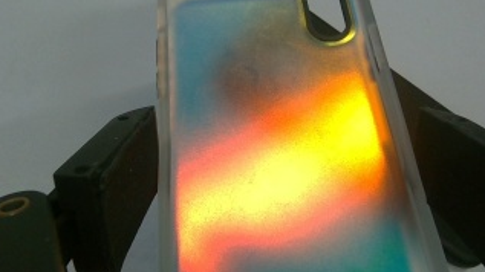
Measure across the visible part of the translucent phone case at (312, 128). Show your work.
True size ≈ 6.6 cm
Edge pixels: (158, 131), (406, 127)
Apparent size = √((406 - 158)² + (131 - 127)²) = 248 px
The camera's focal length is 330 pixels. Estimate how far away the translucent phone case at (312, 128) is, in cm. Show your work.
Depth = focal length × true size / apparent size = 330 × 6.6 / 248 = 8.8 cm
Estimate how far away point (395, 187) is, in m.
0.083
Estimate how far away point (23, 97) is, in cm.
15.0
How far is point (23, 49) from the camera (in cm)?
15.8
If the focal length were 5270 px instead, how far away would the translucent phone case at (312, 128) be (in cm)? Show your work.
Depth = focal length × true size / apparent size = 5270 × 6.6 / 248 = 140.2 cm
